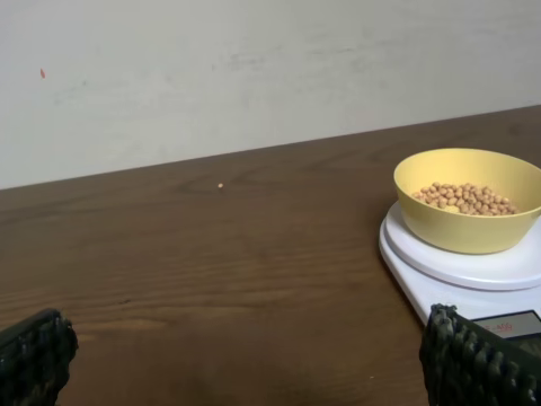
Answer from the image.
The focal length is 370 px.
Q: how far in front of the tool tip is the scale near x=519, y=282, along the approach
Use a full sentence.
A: Depth-wise, along the approach, the scale near x=519, y=282 lies in front of the fingers by 15.0 centimetres.
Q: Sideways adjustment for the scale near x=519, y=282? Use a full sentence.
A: The left/right displacement of the scale near x=519, y=282 relative to the tool tip is 20.3 centimetres right.
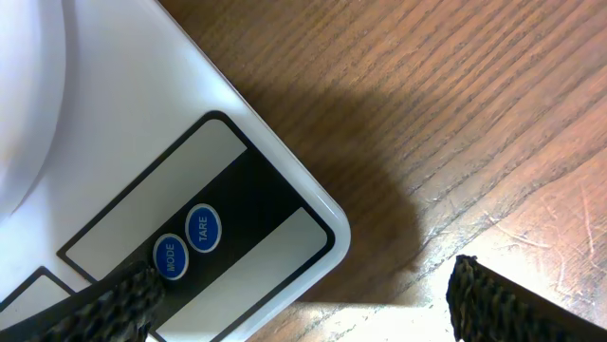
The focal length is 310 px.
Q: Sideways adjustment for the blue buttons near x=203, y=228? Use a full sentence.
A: The left/right displacement of the blue buttons near x=203, y=228 relative to the tool tip is 3.0 centimetres left.
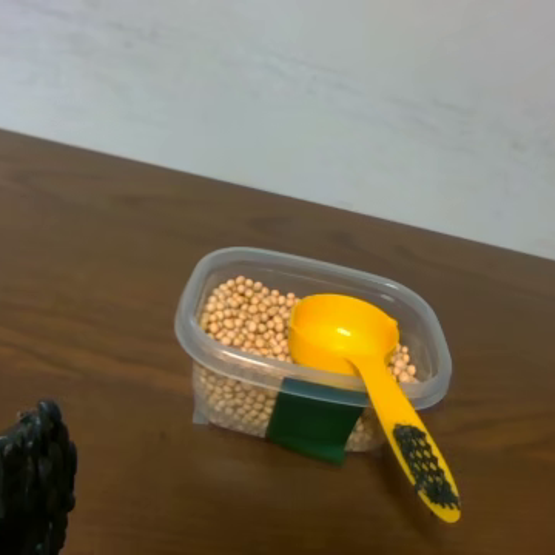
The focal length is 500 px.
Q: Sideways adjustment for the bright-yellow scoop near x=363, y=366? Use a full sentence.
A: The left/right displacement of the bright-yellow scoop near x=363, y=366 relative to the tool tip is 2.6 centimetres right.
